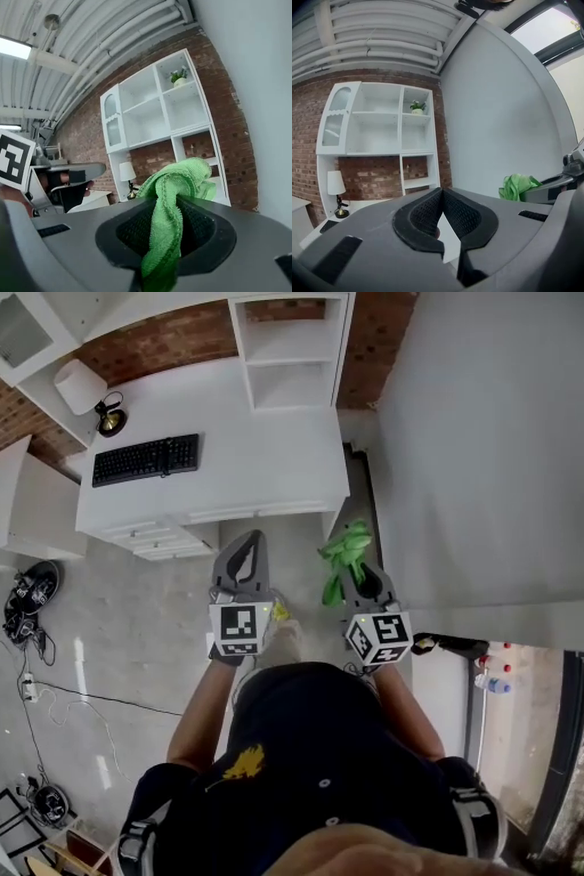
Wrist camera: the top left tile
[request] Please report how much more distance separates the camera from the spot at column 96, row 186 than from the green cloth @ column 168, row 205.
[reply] 68in
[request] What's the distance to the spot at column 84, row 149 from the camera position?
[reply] 79in
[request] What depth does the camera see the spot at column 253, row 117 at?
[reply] 20in
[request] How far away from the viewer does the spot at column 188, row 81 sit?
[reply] 28in
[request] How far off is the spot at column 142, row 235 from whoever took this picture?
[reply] 3in
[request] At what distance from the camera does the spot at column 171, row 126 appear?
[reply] 30in
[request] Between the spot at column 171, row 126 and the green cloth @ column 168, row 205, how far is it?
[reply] 28in
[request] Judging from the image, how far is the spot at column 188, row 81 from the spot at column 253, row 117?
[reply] 23in
